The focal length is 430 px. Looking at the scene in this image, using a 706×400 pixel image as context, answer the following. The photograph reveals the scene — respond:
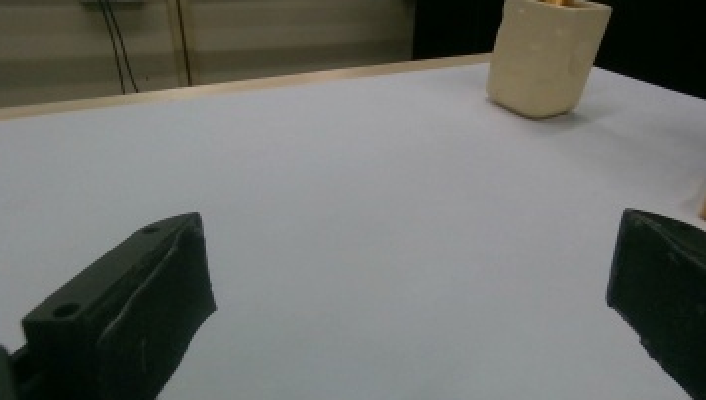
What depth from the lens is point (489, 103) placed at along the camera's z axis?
0.469 metres

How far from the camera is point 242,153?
33.5 cm

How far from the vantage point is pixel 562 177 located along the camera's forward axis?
33.5 centimetres

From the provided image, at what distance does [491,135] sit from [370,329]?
0.261 meters

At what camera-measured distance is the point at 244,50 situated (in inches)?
59.70

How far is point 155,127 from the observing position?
363 mm

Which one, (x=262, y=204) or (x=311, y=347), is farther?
(x=262, y=204)

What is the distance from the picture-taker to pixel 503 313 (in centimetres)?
21.1

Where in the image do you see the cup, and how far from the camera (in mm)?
(548, 56), 400 mm

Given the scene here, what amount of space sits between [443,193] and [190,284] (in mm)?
241

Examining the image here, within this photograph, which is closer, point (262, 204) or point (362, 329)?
point (362, 329)

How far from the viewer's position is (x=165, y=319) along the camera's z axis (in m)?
0.076

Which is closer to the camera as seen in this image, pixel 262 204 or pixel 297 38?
pixel 262 204

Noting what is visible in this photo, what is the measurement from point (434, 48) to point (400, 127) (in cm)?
111.9

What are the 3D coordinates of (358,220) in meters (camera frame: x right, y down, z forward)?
(0.004, 0.013, 0.269)

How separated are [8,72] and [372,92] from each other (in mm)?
1203

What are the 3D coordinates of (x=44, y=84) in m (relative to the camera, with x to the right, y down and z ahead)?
(-0.874, -0.328, 1.236)

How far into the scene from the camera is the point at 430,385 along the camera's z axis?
0.578ft
